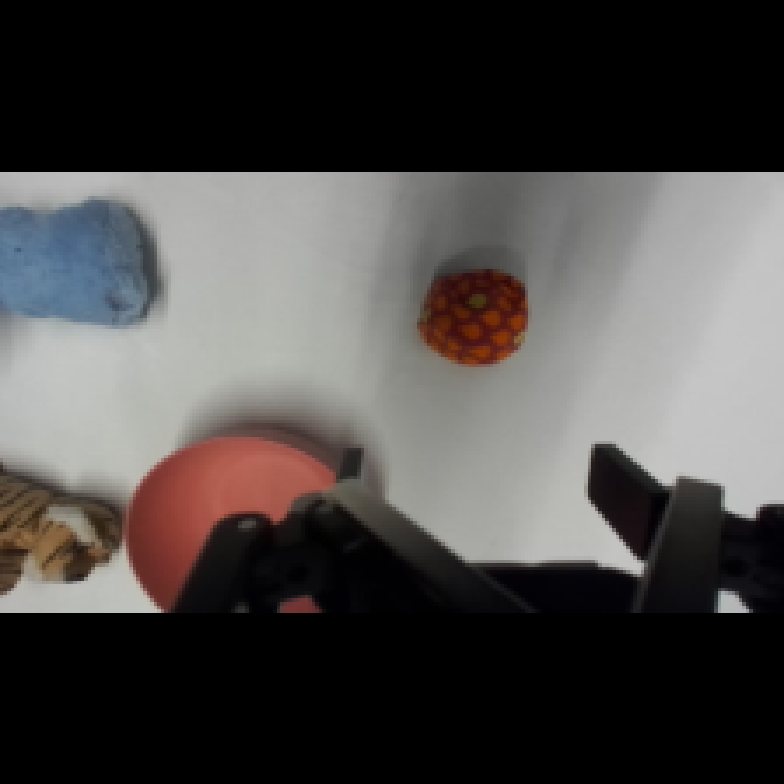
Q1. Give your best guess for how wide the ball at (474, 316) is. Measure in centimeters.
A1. Around 6.4 centimeters.

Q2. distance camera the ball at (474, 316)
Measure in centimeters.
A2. Around 25.3 centimeters.

